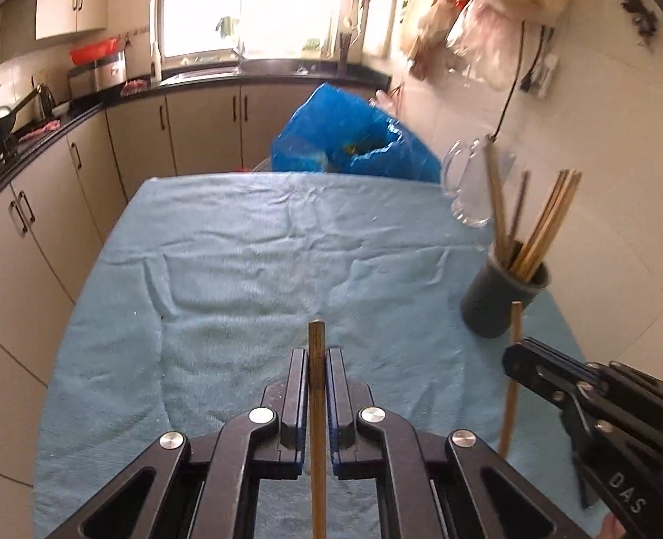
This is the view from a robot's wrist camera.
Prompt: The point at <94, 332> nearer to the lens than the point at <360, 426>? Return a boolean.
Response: false

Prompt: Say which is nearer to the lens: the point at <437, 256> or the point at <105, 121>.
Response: The point at <437, 256>, it seems.

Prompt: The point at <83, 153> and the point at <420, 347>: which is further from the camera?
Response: The point at <83, 153> is more distant.

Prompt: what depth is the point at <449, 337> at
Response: 31.2 cm, roughly.

